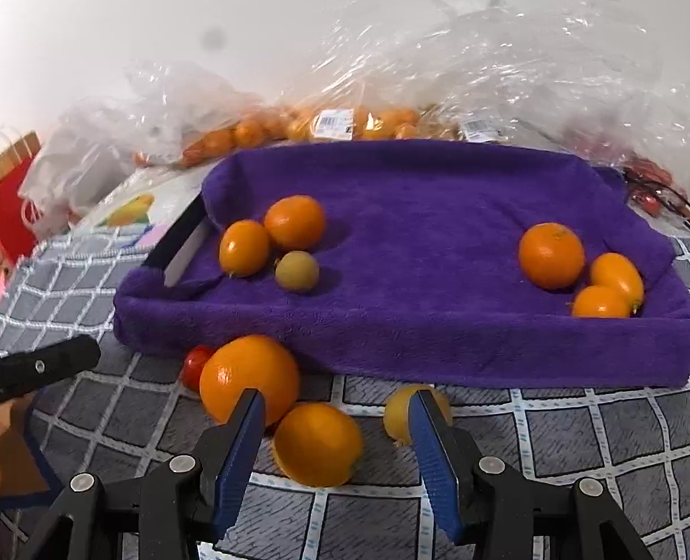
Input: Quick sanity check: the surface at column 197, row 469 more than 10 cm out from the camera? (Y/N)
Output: N
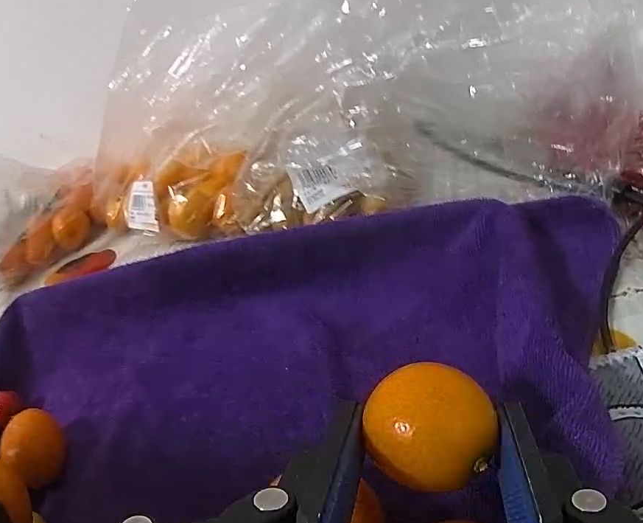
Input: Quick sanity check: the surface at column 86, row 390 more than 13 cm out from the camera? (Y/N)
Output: Y
